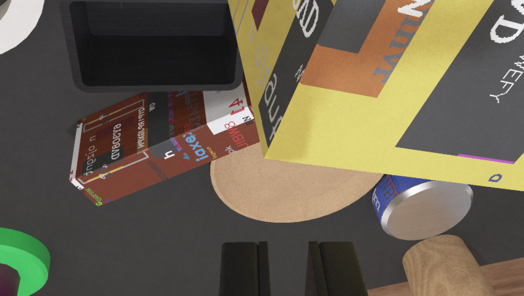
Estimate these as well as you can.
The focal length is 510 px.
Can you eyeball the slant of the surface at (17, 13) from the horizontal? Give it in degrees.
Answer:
0 degrees
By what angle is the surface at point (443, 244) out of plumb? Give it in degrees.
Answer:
5 degrees
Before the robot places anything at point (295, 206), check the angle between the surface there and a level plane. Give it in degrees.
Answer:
28 degrees
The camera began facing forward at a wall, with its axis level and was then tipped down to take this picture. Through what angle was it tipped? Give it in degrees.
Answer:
45 degrees
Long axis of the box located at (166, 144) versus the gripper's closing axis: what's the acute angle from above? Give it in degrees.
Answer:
23 degrees
